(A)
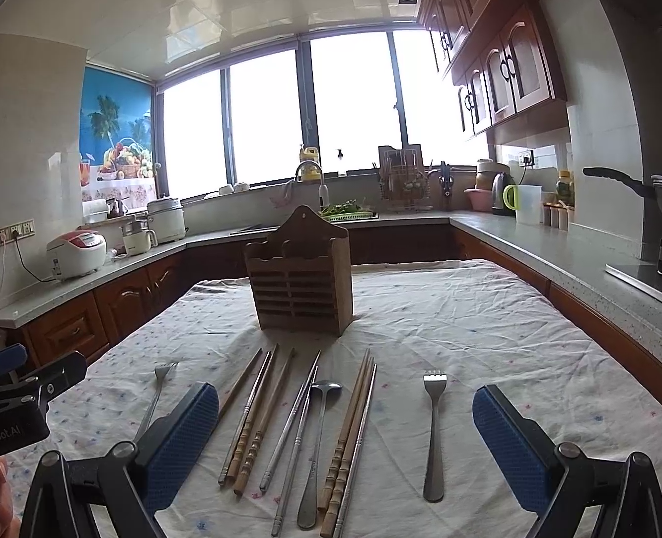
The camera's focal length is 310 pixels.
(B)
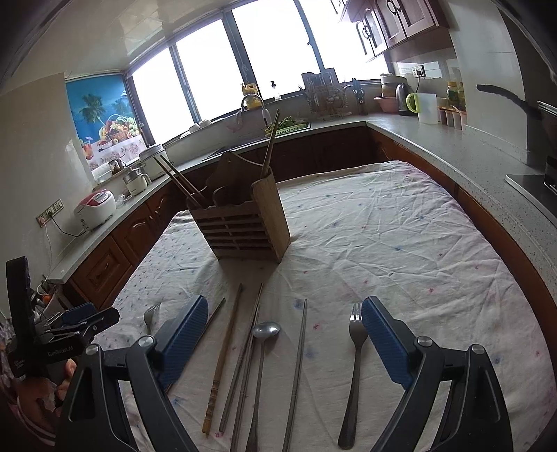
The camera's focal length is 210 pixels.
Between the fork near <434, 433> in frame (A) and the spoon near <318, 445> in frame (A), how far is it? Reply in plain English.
That's roughly 0.101 meters.
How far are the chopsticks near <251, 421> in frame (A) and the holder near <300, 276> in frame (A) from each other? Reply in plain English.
approx 0.221 meters
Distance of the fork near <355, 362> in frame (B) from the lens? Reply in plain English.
The depth is 0.188 meters.
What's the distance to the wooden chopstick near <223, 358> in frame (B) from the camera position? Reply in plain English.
About 0.232 meters.
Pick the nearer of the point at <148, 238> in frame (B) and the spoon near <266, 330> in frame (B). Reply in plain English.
the spoon near <266, 330> in frame (B)
